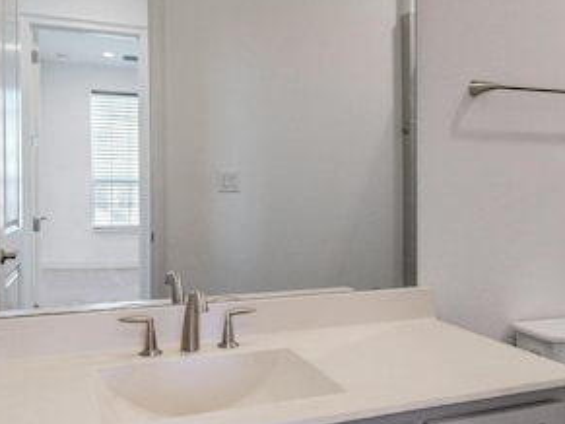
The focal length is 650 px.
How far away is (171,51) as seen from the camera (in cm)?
161

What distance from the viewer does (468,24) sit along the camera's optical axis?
1.80m

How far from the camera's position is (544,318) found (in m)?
1.92

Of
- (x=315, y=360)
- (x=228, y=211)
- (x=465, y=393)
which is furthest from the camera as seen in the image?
(x=228, y=211)

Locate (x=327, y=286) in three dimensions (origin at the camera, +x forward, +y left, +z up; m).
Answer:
(1.72, -0.12, -0.20)

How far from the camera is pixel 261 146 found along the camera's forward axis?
1.68m

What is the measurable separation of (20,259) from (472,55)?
127cm

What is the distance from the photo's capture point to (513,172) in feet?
6.14

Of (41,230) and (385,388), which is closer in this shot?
(385,388)

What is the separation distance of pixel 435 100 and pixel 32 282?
111 cm

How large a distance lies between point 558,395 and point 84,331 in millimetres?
1025

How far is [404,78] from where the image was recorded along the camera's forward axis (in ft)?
5.74

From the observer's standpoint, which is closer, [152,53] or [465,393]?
[465,393]

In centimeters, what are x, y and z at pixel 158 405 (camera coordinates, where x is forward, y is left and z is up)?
(141, 25, -40)

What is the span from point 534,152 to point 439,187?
36cm

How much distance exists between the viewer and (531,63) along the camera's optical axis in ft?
6.15

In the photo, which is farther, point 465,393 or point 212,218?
point 212,218

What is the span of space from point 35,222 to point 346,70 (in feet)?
2.76

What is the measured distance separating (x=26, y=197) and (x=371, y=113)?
0.86m

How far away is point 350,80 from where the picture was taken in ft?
5.71

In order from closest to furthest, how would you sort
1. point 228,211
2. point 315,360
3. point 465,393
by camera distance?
point 465,393, point 315,360, point 228,211

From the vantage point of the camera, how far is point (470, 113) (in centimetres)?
181

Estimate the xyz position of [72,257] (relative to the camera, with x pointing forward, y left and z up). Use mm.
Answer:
(1574, 465, -101)
